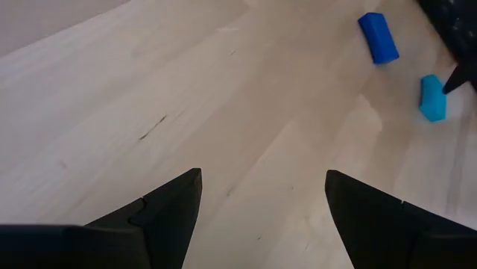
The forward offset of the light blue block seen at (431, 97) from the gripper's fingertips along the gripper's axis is 24.3 centimeters.
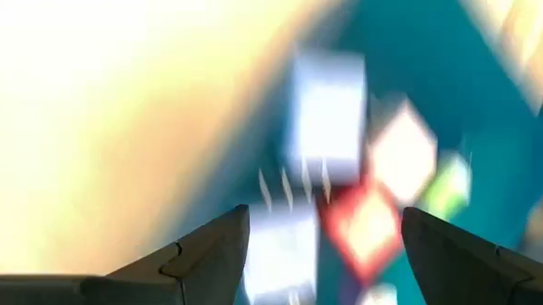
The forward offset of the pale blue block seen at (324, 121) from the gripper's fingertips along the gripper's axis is 6.7 centimeters.
